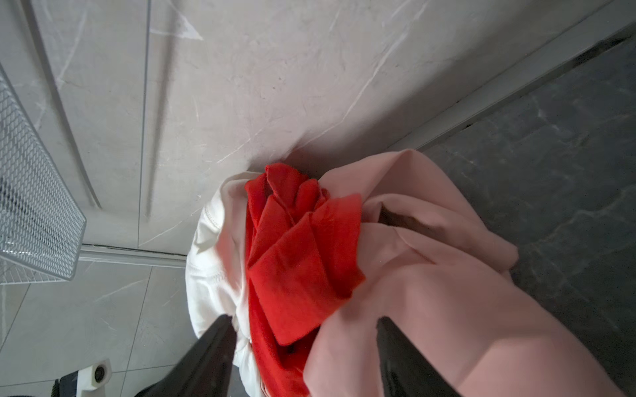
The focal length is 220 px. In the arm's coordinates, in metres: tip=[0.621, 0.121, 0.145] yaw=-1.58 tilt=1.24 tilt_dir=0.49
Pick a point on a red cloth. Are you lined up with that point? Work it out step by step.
Red cloth: pixel (305, 275)
Spot straight below the gripper: (343, 326)
Offset right in the image ≈ 0.002 m
Offset up in the image ≈ 0.020 m
Image right, in the arm's axes = (cos(yaw), sin(yaw)) = (cos(-1.58), sin(-1.58)) = (-0.009, -1.000)
Image up, in the arm's axes = (-sin(yaw), cos(yaw)) = (1.000, -0.009)
Move = offset right · image right + offset up · image up = 0.002 · (-0.009, -1.000) + 0.020 · (1.000, -0.009) = (0.020, -0.002) m
Goal = tip + move = (0.621, 0.121) + (0.020, -0.002) = (0.641, 0.119) m
Distance to move = √(0.020² + (-0.002)²) = 0.02010 m
Lined up (within 0.02 m)? 0.02010 ≥ 0.02, so no
